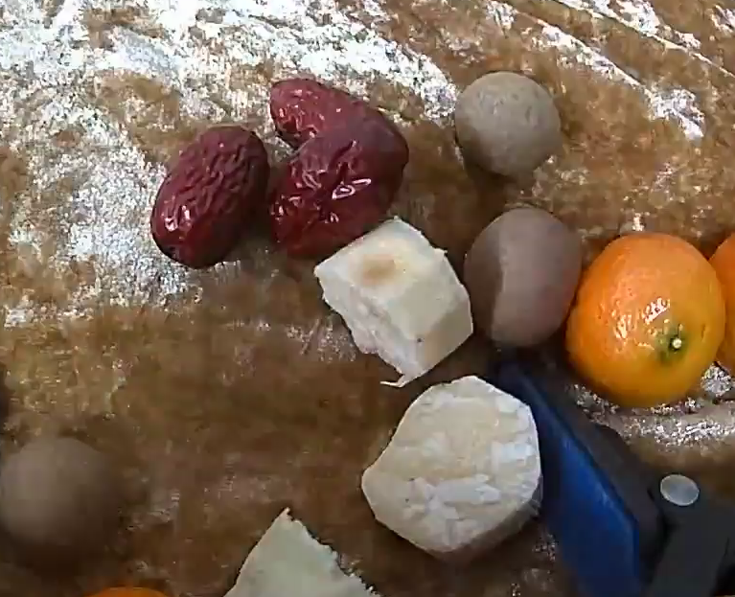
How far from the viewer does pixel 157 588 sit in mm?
88

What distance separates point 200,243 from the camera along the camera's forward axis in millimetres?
101

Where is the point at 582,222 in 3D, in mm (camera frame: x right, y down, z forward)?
(48, -15, 125)

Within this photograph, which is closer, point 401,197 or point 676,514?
point 676,514

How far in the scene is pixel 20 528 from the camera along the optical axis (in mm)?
78

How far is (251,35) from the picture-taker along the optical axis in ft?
0.412

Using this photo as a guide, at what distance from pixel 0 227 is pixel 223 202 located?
0.047 m

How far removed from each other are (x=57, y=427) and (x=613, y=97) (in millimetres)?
133

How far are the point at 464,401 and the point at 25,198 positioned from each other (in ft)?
0.299

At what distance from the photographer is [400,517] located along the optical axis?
0.089 meters

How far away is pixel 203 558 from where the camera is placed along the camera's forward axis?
9.1 cm

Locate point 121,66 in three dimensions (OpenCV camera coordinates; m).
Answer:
(-0.054, -0.052, 0.116)

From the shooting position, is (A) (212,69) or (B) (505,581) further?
(A) (212,69)

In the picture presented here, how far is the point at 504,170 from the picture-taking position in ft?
0.401

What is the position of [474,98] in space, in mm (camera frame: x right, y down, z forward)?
(24, -41, 119)

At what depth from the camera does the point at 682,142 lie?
120mm

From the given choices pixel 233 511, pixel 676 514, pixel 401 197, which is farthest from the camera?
pixel 401 197

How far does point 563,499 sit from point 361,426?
1.49 inches

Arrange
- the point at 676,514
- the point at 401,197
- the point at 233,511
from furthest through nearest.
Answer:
the point at 401,197 > the point at 233,511 > the point at 676,514

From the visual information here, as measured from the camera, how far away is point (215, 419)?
0.327 feet

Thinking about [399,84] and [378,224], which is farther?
[399,84]

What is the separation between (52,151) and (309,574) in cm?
9.5

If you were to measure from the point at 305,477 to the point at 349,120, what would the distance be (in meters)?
0.066
